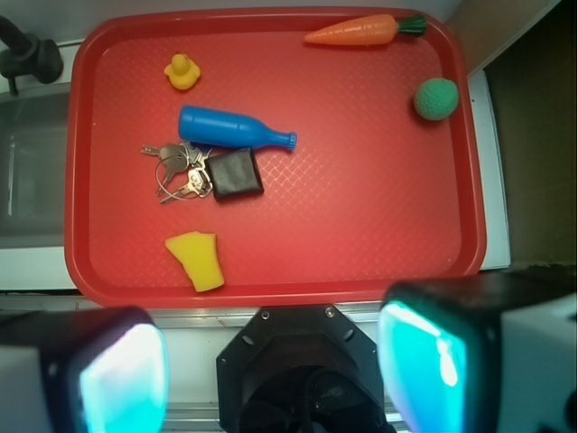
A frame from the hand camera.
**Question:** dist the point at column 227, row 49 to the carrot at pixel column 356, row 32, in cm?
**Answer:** 13.9cm or so.

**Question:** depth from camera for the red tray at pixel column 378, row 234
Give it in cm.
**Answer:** Roughly 30.4cm from the viewpoint.

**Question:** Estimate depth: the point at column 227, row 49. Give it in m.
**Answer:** Around 0.321m.

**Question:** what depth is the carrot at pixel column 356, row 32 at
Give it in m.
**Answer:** Estimated at 0.300m.

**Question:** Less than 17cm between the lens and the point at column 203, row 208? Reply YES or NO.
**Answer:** NO

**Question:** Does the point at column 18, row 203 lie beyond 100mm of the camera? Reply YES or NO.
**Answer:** YES

